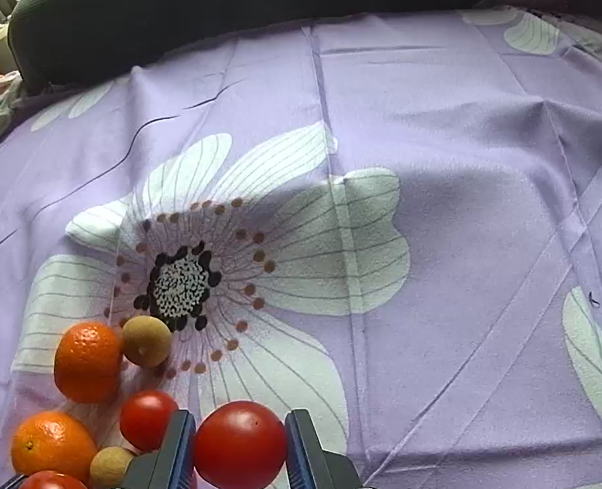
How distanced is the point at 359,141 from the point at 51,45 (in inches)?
21.45

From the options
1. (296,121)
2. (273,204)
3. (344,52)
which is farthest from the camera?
(344,52)

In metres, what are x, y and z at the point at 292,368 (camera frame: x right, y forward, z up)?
(-0.003, 0.177, -0.055)

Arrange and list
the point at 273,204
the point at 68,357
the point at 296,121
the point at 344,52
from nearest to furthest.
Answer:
1. the point at 68,357
2. the point at 273,204
3. the point at 296,121
4. the point at 344,52

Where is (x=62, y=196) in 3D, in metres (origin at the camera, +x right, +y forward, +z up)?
(-0.209, 0.322, 0.050)

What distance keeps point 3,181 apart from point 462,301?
490 millimetres

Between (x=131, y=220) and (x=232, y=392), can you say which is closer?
(x=232, y=392)

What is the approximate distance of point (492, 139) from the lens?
0.243 meters

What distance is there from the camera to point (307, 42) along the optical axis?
39.1 cm

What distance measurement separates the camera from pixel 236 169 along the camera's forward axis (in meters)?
0.245

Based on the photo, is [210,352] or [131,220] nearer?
[210,352]

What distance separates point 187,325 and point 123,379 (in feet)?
0.156

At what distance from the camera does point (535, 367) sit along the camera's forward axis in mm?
132

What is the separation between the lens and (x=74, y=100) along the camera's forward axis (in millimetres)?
483

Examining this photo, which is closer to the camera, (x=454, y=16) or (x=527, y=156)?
(x=527, y=156)

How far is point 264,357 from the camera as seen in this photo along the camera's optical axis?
184 mm

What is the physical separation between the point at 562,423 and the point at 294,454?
3.85 inches

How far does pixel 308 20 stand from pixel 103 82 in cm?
28.4

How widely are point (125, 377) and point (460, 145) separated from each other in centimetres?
24.4

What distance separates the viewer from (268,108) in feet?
1.006

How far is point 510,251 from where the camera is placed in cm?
16.7

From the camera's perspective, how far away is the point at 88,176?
0.336 m

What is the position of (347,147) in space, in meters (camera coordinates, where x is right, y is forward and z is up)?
(0.029, 0.241, 0.059)
